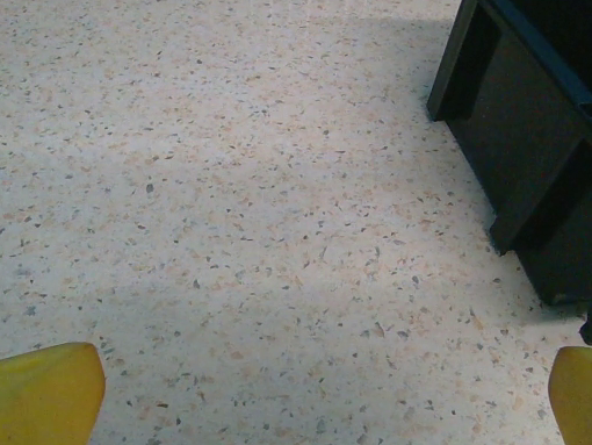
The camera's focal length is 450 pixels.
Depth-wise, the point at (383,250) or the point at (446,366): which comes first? point at (446,366)
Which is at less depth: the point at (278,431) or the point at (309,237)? point at (278,431)
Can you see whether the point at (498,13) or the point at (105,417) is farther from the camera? point at (498,13)
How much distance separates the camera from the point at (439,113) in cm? 25
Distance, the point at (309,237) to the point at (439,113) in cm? 11
